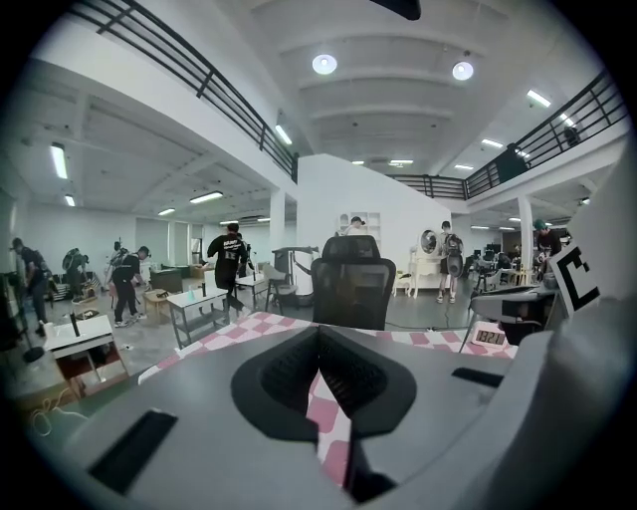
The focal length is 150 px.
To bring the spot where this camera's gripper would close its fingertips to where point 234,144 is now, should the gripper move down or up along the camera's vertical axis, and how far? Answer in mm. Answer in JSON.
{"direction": "up", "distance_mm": 1625}

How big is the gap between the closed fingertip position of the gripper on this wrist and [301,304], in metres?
2.729

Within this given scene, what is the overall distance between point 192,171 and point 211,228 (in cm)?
449.4

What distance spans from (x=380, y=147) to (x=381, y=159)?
3.458 feet

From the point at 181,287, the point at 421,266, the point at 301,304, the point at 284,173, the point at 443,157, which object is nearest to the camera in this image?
the point at 301,304

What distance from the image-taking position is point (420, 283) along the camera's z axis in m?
3.279

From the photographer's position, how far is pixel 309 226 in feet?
12.806

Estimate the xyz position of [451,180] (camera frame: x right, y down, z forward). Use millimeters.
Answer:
(5256, -2779, 4412)

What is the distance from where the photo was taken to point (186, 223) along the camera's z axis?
17.266ft

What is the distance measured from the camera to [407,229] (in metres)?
3.340

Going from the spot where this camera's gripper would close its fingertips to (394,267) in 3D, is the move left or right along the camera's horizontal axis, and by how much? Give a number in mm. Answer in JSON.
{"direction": "right", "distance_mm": 457}

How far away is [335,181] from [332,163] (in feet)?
1.872

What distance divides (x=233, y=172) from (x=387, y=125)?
250.53 inches

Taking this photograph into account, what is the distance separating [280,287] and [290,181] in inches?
105.23

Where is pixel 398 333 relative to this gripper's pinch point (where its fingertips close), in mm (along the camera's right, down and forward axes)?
(323, 278, 415)

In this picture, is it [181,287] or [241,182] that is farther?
[181,287]

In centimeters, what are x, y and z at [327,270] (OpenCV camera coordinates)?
(7.1, 12.3, 97.6)

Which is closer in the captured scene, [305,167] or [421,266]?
[421,266]

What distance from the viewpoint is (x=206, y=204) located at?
171.95 inches

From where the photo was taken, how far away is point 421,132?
477.9 cm

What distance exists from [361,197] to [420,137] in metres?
5.511

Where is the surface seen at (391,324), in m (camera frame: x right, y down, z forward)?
(1.128, 1.100, 2.017)

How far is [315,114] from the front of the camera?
4747 millimetres

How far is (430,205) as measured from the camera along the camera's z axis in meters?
3.254

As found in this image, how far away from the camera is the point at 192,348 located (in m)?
0.385

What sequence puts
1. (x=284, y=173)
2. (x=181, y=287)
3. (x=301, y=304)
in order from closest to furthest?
1. (x=301, y=304)
2. (x=284, y=173)
3. (x=181, y=287)

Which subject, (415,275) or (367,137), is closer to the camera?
(415,275)
